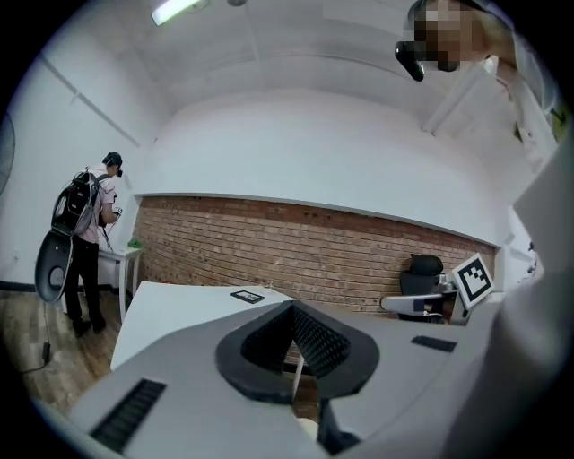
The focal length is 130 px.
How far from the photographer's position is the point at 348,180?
3.216ft

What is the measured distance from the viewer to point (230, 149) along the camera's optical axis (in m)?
1.14

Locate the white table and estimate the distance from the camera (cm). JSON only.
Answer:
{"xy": [178, 308], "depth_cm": 38.1}

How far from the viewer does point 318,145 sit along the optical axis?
105.9cm

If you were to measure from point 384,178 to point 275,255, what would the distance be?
1.11 m

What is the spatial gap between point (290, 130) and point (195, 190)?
3.495 feet

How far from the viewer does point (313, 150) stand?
105.4cm

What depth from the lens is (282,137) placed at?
110.8cm

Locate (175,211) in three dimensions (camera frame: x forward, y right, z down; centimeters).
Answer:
(124.0, -125.8, -22.2)

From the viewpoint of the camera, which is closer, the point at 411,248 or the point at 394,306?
the point at 394,306

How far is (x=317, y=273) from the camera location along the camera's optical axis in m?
1.00

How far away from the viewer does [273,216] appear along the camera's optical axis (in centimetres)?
112.2

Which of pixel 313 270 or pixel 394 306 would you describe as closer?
pixel 394 306

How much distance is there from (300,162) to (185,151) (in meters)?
1.35

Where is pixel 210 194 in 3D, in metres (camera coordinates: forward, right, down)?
(1.106, -0.708, -0.328)

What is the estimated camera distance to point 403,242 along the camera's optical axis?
0.98 m

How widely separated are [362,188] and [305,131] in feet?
2.48
